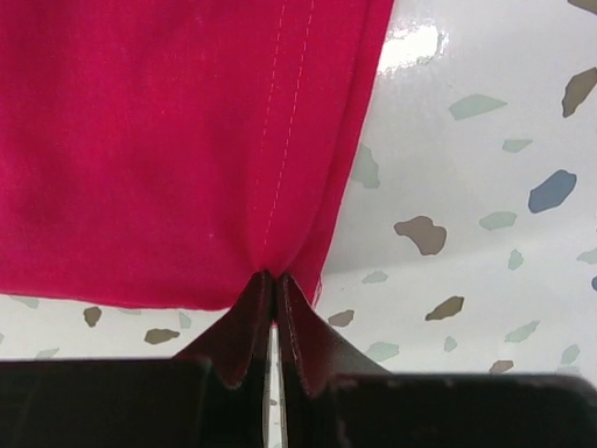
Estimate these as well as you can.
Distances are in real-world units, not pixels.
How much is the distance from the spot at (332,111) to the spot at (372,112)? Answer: 12 mm
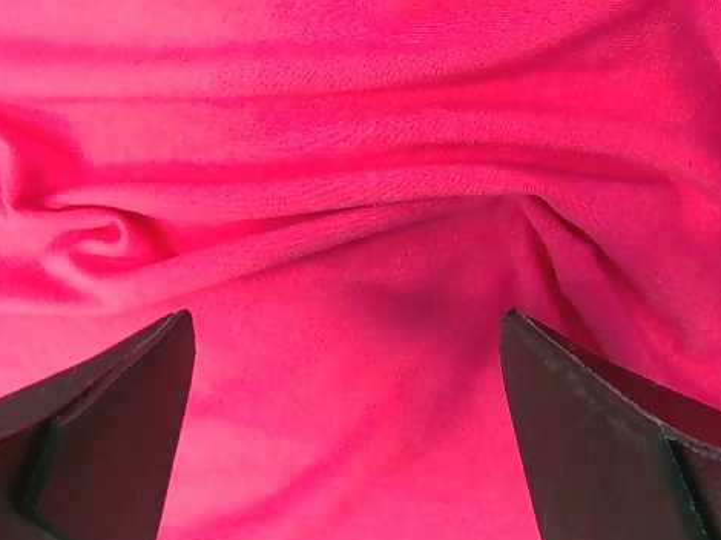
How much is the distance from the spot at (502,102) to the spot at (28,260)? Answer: 170 mm
